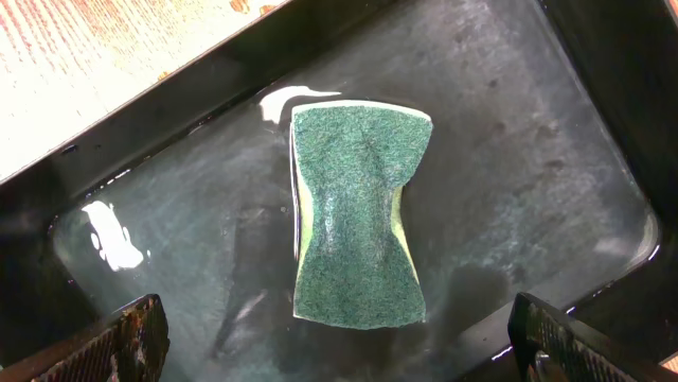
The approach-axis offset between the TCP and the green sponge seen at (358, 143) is 0.049 m.
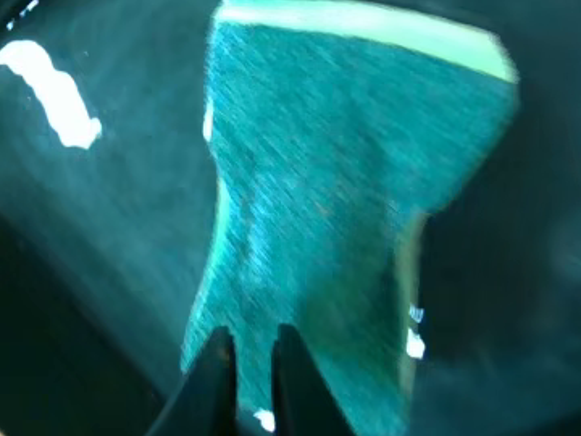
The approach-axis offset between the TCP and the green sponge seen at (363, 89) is 0.024 m.
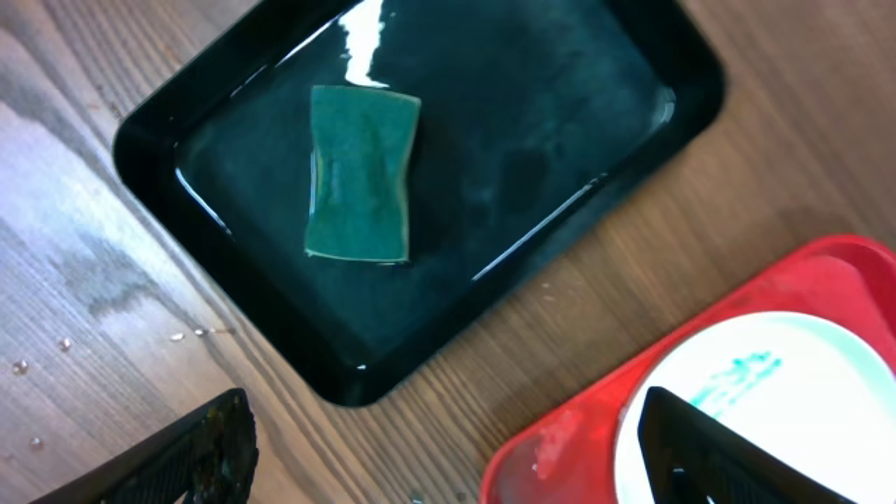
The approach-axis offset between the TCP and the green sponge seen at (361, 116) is 0.167 m.
